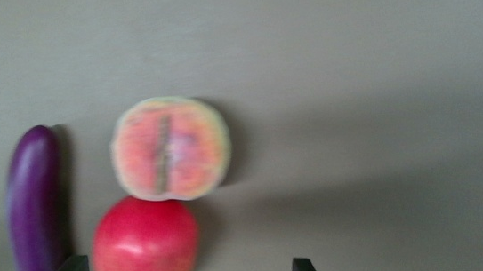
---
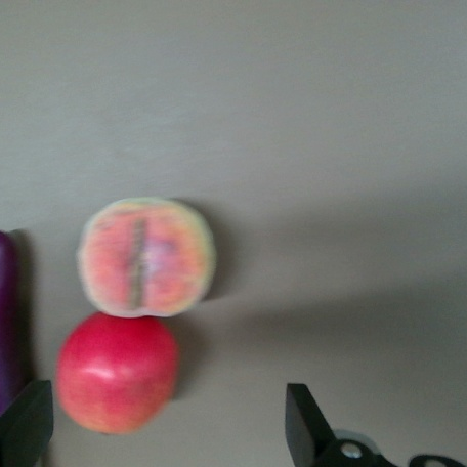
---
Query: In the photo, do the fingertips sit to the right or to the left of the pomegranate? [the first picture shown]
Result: right
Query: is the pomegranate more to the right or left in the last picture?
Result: left
